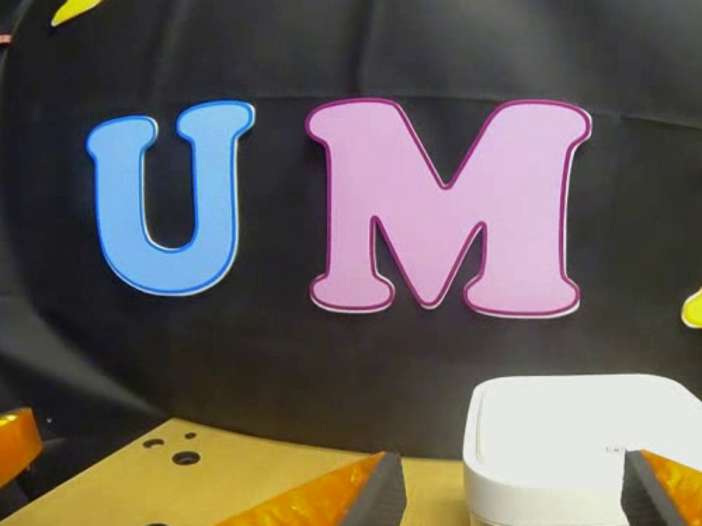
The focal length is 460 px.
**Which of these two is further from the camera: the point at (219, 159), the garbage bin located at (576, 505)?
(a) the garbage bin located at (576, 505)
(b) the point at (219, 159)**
b

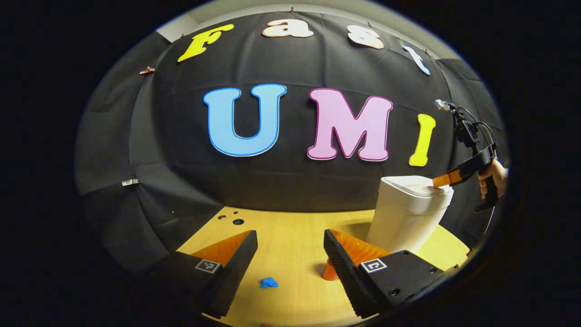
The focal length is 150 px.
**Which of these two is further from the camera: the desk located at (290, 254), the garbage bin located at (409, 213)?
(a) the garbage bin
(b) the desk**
b

